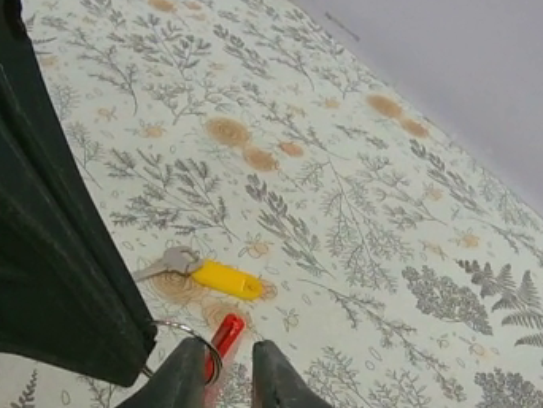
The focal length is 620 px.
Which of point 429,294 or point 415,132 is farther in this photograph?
point 415,132

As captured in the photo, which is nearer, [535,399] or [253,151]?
[535,399]

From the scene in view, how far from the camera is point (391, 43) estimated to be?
0.719 m

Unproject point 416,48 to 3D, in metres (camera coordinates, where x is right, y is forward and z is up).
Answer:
(0.153, 0.694, 0.163)

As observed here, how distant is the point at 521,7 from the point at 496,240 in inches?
8.76

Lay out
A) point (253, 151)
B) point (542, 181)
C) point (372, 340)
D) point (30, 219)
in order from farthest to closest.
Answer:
point (542, 181), point (253, 151), point (372, 340), point (30, 219)

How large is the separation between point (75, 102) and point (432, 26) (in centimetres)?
38.1

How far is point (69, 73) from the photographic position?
0.518m

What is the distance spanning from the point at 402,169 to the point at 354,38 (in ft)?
0.790

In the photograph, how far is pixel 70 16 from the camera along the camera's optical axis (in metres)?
0.593

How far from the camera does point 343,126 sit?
1.958 ft

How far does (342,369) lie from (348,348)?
0.060 ft

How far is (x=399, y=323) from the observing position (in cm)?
41.7

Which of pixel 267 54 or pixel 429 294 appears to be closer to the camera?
pixel 429 294

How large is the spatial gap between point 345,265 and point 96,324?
0.327 m

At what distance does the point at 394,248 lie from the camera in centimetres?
47.8

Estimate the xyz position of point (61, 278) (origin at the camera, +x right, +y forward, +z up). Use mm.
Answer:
(-42, 122, -15)

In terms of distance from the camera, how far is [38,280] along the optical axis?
12.3 centimetres

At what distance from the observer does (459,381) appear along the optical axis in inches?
15.48

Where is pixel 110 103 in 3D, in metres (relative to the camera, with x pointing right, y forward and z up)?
(-0.130, 0.504, 0.080)

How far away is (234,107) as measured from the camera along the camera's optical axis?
1.836 ft

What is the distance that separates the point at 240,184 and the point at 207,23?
266mm

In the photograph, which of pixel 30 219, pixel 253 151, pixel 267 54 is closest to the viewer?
pixel 30 219
